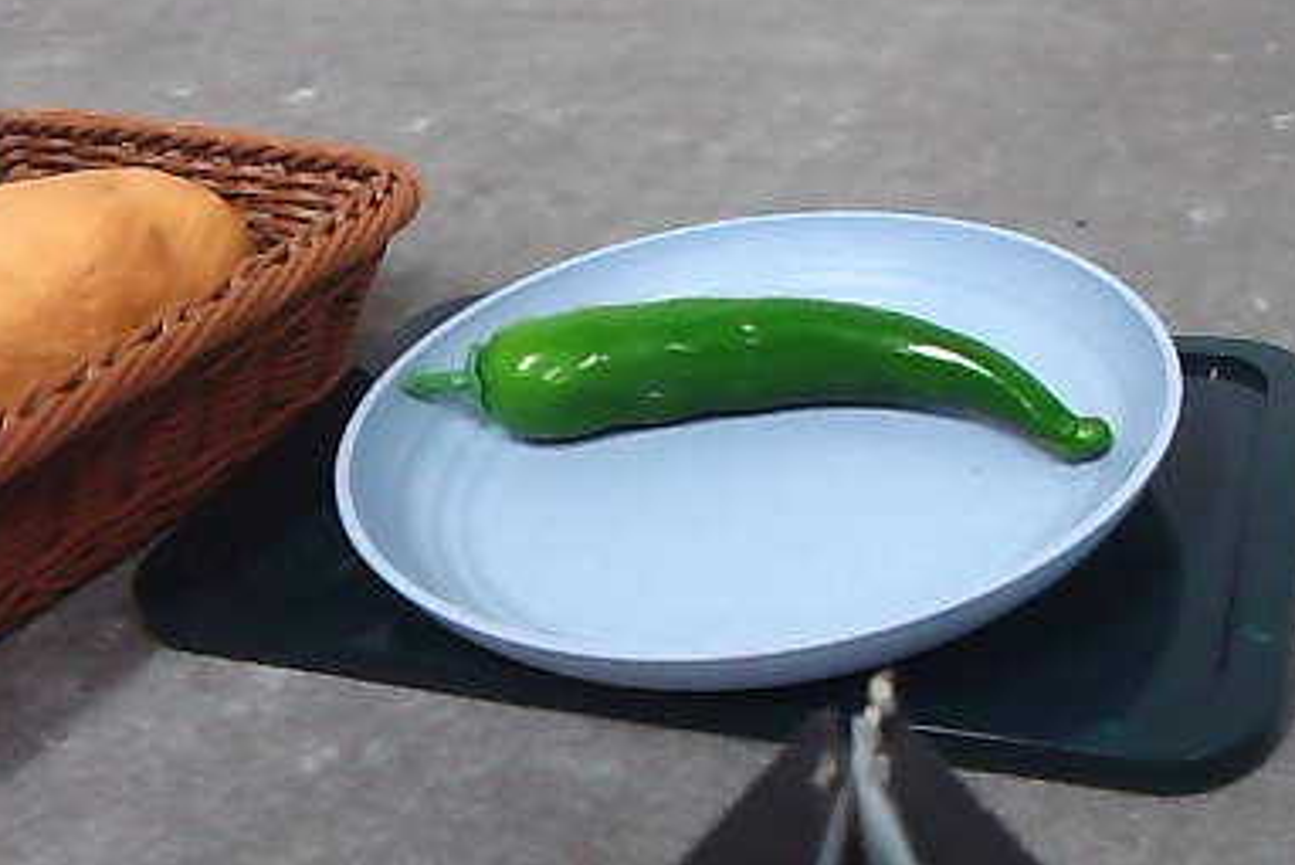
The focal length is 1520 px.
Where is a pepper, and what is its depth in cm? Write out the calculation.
Position in the image: (764, 361)
Opposite edges: (463, 364), (1039, 382)
Apparent span = √((1039 - 463)² + (382 - 364)²) = 576 px
Real span ≈ 14.5 cm
Depth = focal length × real span / apparent span = 1520 × 14.5 / 576 = 38.3 cm
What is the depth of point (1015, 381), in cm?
37.0
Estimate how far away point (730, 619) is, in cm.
33.2
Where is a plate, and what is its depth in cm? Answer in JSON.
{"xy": [764, 544], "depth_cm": 35.5}
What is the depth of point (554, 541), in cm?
36.2
